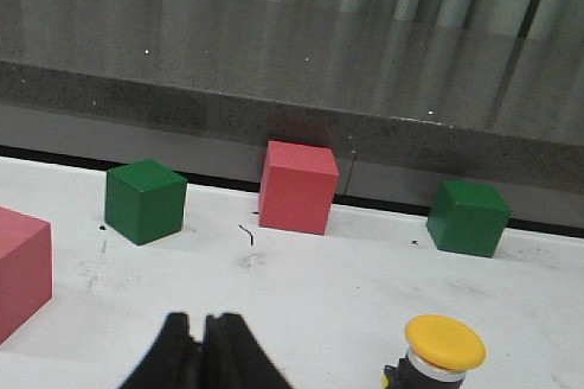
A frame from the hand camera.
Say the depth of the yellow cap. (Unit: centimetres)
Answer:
28.5
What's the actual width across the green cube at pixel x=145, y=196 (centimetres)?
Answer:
6.3
